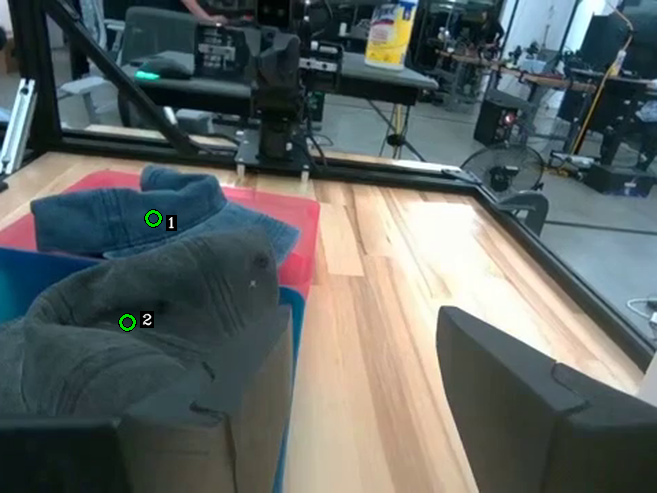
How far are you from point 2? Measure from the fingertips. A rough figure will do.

20 cm.

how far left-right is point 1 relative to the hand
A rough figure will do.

Left: 15 cm.

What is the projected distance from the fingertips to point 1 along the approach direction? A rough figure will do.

25 cm.

